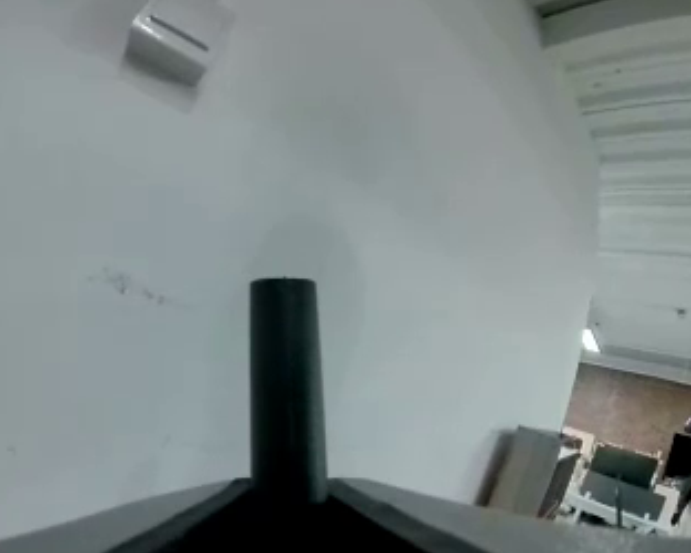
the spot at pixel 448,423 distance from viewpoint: 689mm
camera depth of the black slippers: Not in the image
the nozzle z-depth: 94mm
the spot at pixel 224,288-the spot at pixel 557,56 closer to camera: The spot at pixel 224,288
